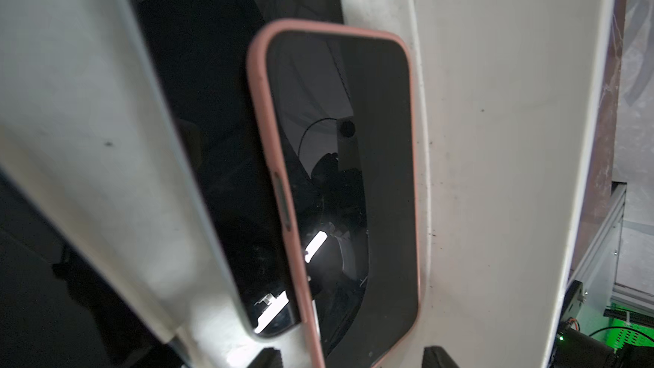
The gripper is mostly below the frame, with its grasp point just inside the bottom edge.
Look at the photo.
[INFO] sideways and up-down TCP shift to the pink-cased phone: 29 mm left, then 87 mm up
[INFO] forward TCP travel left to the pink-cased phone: 25 mm
